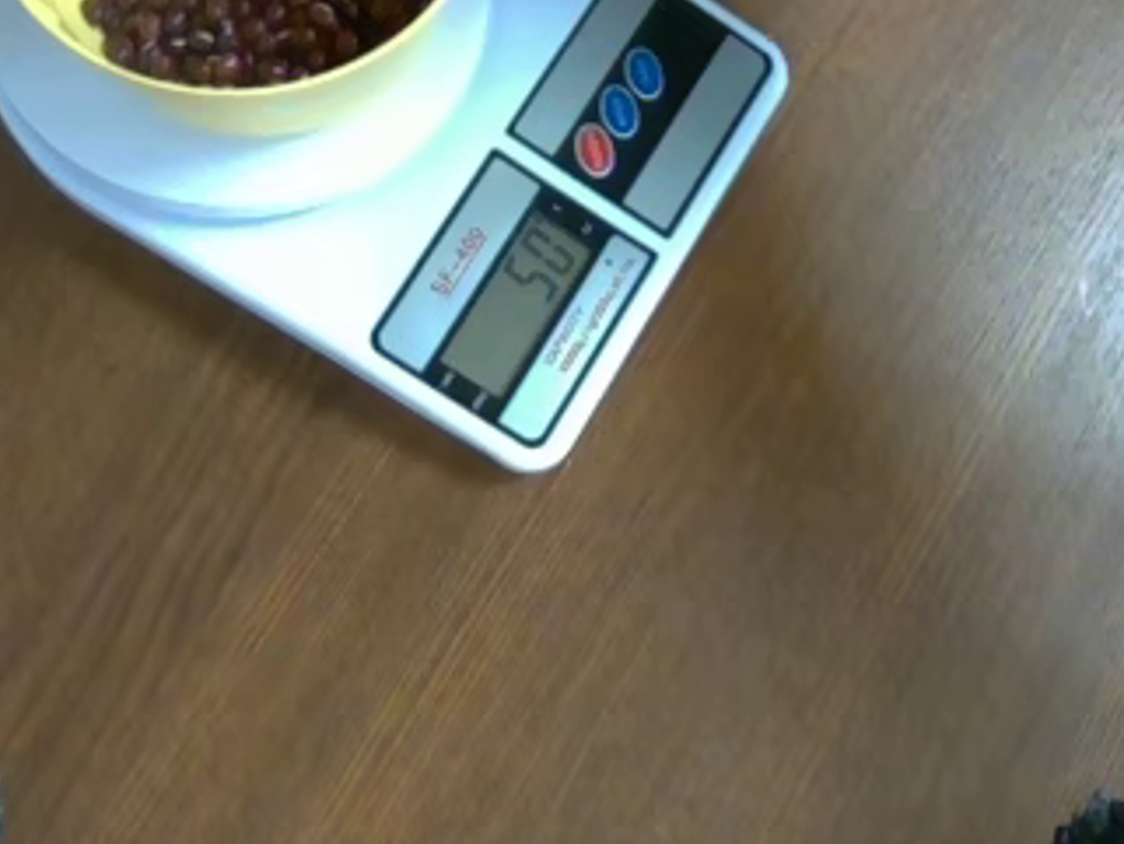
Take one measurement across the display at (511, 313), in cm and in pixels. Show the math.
Physical span: about 4.9 cm
Edges: (470, 376), (564, 233)
Apparent span = sqrt((564 - 470)^2 + (376 - 233)^2) = 171 px
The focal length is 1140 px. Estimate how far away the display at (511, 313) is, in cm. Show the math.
Distance = focal length * physical span / apparent span = 1140 * 4.9 / 171 = 32.7 cm
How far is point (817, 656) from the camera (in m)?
0.324
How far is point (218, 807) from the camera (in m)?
0.304
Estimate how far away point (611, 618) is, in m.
0.321
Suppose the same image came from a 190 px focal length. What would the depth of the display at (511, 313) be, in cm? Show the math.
Distance = focal length * physical span / apparent span = 190 * 4.9 / 171 = 5.4 cm
